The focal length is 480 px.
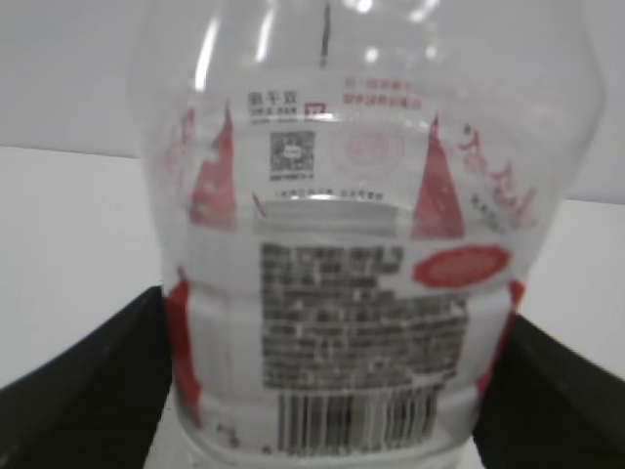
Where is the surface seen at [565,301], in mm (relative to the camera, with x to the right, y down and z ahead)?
(135, 46, 260)

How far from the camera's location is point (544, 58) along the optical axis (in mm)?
314

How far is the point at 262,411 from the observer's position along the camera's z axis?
7.3 centimetres

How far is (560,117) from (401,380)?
318mm

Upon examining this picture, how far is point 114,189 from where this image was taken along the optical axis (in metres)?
0.331

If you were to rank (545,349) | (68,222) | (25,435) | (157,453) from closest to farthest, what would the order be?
(25,435) → (545,349) → (157,453) → (68,222)

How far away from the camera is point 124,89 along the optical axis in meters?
0.354

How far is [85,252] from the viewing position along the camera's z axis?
0.899 ft

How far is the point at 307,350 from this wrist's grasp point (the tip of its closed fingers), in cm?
5.6

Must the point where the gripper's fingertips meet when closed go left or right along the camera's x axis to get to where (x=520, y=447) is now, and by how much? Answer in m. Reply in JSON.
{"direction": "right", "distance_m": 0.038}

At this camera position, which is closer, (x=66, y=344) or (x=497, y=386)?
(x=497, y=386)

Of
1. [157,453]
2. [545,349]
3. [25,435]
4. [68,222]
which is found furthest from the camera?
[68,222]

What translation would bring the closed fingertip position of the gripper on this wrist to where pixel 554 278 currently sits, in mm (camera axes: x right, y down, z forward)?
(138, 10, 154)

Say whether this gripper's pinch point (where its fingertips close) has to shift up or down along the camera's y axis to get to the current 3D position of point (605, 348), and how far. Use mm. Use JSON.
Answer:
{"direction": "down", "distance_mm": 38}

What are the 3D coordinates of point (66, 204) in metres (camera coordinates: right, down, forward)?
(-0.160, -0.008, 0.312)

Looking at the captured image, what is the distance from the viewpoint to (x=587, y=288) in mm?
270

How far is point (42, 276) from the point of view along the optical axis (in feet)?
0.838

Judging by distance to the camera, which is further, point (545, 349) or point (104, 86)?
point (104, 86)

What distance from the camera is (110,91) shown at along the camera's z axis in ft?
1.166

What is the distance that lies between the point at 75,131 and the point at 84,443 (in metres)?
0.351

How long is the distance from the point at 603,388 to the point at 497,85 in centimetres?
29.3

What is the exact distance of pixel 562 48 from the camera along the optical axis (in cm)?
30.8

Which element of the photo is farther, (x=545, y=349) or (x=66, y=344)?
(x=66, y=344)

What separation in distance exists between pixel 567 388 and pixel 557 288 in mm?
216

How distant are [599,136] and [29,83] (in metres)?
0.408

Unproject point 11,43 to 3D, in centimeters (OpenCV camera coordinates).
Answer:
(-21.3, -12.1, 33.8)

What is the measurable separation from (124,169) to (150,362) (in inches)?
11.05
